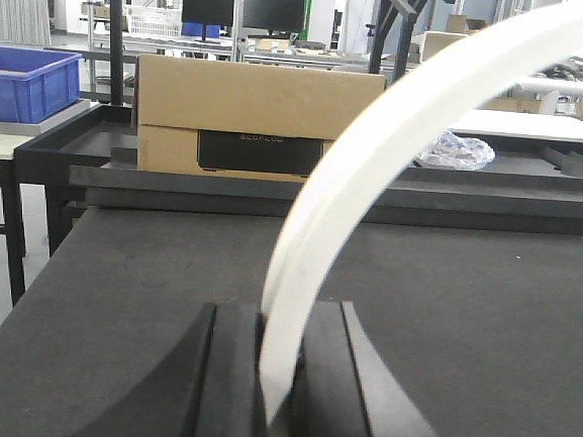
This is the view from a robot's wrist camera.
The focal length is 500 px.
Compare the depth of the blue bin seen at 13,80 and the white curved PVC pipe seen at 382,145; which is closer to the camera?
the white curved PVC pipe

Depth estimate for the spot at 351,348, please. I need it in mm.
90 mm

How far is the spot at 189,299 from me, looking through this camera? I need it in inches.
27.3 in

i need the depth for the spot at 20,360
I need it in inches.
22.0 in

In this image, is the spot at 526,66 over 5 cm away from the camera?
yes

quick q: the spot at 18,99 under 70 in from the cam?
yes

